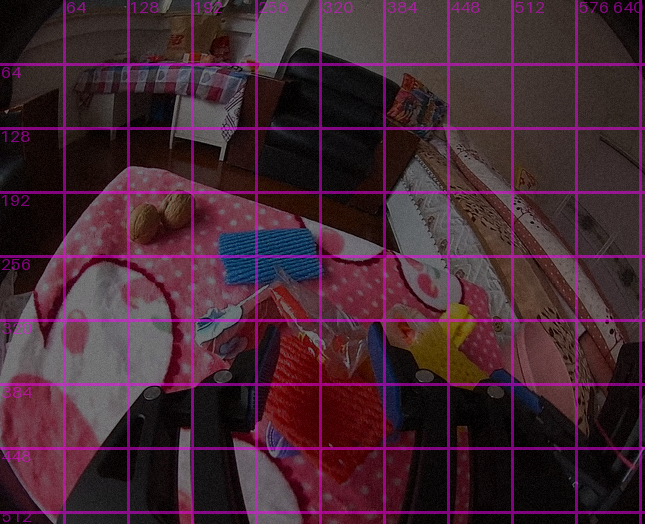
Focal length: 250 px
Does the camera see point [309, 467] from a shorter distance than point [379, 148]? yes
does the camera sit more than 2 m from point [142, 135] no
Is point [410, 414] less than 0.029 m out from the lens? no
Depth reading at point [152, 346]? 0.130 m
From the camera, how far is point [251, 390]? 0.071 m
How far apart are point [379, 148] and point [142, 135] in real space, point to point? 1.519 m
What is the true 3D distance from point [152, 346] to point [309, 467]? 0.129 m
